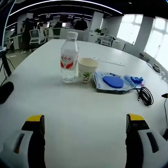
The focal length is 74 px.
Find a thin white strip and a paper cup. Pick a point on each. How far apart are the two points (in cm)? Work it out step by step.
Thin white strip: at (109, 62), depth ~ 49.7 cm
Paper cup: at (87, 70), depth ~ 24.0 cm
Offset across the image ~ 19.9 cm
Depth offset = 49.7 - 24.0 = 25.7 cm
Total distance = sqrt(offset across the image**2 + depth offset**2) = sqrt(19.9**2 + 25.7**2) = 32.5 cm
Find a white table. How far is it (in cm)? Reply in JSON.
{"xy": [41, 87], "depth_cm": 22.7}
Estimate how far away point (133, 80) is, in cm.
34.0
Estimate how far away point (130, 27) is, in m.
2.335
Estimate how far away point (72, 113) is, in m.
0.188
